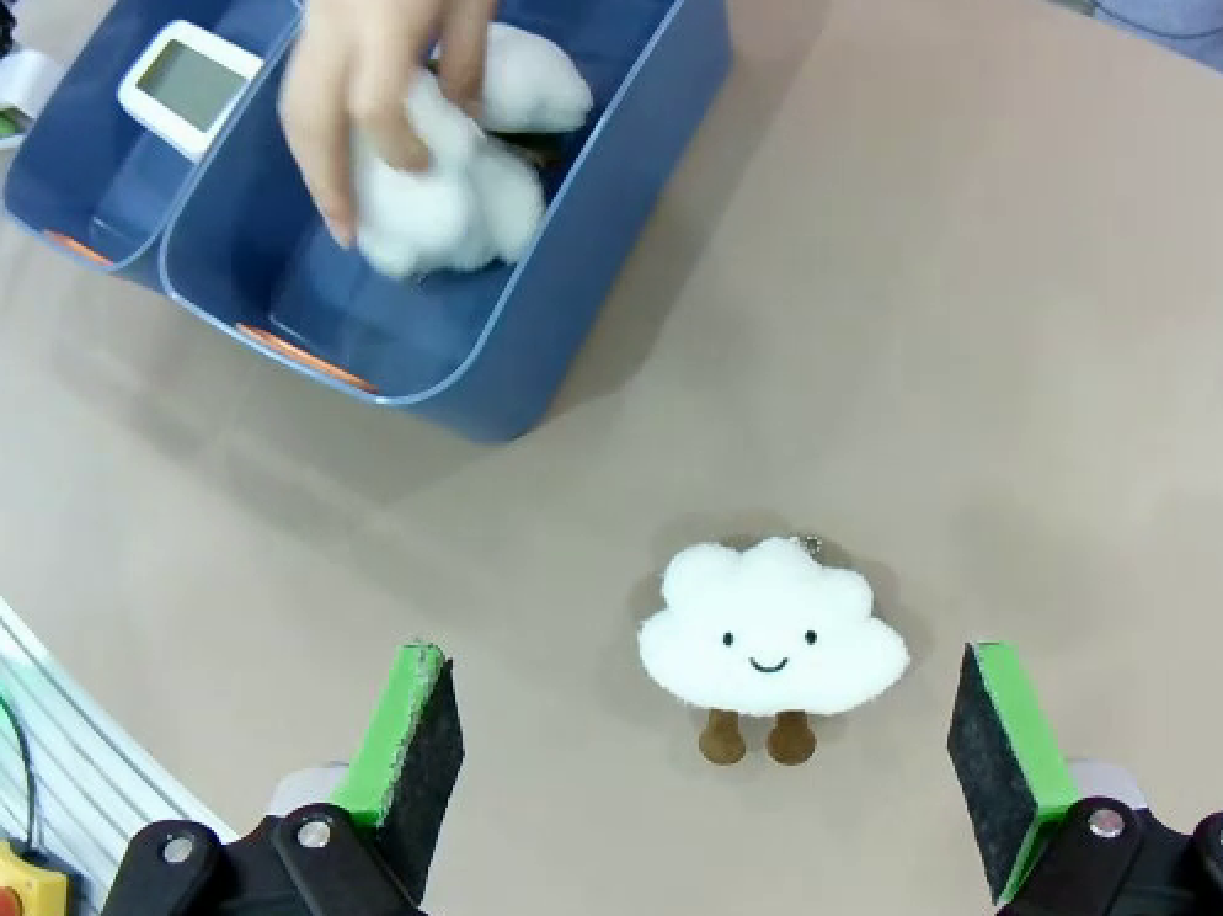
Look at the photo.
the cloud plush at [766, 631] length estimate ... 10 centimeters.
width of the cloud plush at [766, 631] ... 7 centimeters.
